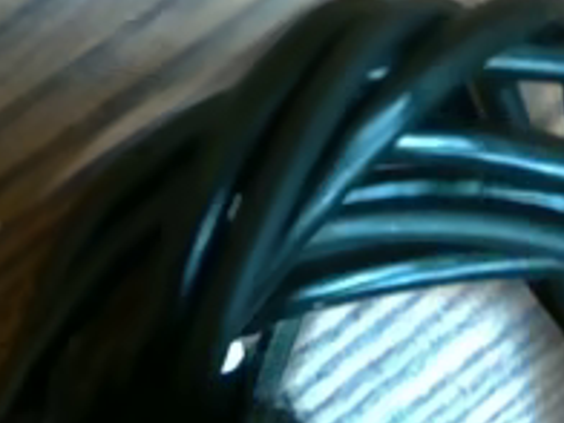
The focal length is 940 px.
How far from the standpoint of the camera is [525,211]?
0.339ft

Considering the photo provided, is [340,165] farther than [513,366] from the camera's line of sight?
No

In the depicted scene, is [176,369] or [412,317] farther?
[412,317]

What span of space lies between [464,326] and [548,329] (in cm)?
1.2

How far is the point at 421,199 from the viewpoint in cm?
9.9

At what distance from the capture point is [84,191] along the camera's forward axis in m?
0.107

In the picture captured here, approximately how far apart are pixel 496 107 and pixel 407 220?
22mm

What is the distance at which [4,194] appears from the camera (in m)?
0.106

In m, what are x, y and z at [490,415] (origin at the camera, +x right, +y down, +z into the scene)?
(0.027, 0.026, 0.130)

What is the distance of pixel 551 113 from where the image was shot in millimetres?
123

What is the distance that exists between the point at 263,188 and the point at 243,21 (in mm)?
29

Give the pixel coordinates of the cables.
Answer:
(507, 257)

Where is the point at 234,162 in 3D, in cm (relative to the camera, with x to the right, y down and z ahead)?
(-0.5, -0.5, 9.1)

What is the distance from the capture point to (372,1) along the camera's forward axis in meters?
0.108

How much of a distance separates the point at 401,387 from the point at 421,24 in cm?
4.9

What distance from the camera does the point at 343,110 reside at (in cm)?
9.2

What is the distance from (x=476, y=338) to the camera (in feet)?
0.417
